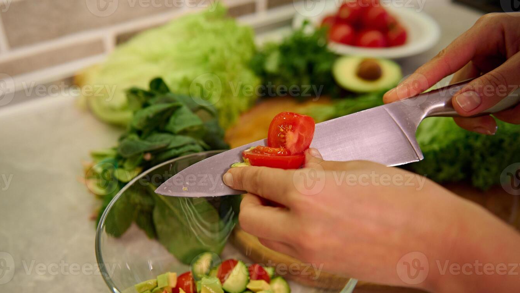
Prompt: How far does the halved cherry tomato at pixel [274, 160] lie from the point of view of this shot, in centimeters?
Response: 41.1 cm

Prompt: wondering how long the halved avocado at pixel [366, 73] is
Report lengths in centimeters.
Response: 8.7 cm

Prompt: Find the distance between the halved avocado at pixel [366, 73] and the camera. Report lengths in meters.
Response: 0.718 m

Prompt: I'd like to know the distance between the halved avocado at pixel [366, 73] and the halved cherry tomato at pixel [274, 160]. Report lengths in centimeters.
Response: 35.8 cm

